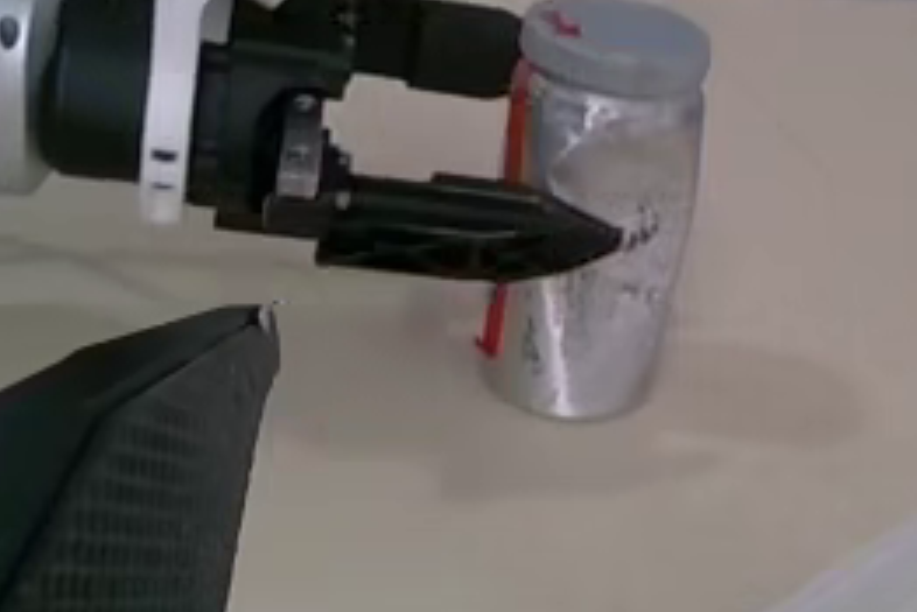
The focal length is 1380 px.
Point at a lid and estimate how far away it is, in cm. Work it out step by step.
Position in the image: (621, 47)
Endpoints: (522, 34), (710, 57)
Size in the image = √((710 − 522)² + (57 − 34)²) = 189 px
Physical size ≈ 4.8 cm
Distance = focal length × physical size ÷ size in the image = 1380 × 4.8 ÷ 189 = 35.0 cm
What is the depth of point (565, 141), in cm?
35.0
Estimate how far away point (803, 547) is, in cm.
35.8
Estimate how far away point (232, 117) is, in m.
0.314
